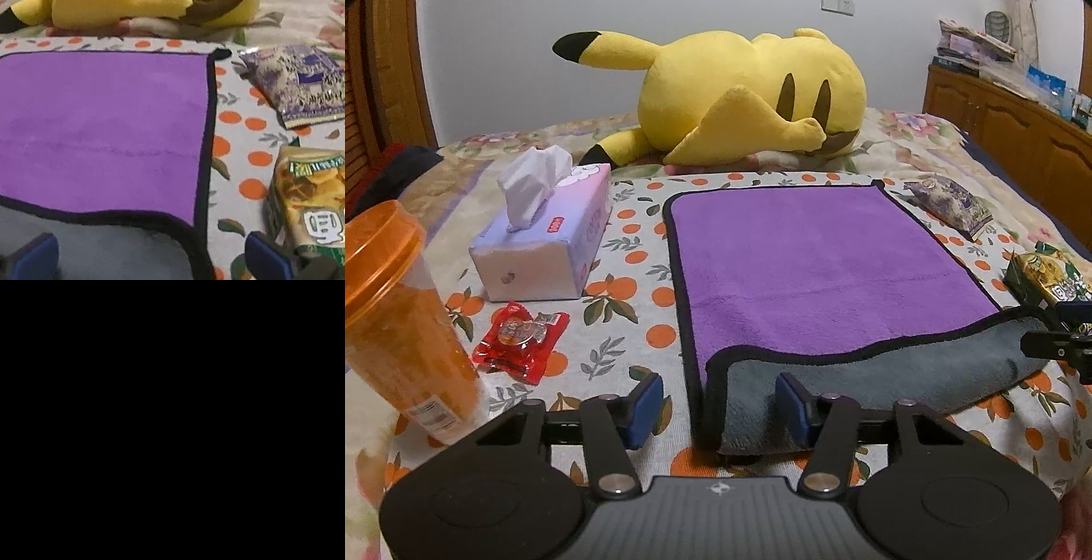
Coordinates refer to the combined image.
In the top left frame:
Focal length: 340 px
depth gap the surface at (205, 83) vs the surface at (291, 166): 15.5 cm
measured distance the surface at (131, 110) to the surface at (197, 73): 9.8 cm
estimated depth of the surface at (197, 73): 37.0 cm
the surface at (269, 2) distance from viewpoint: 65.8 cm
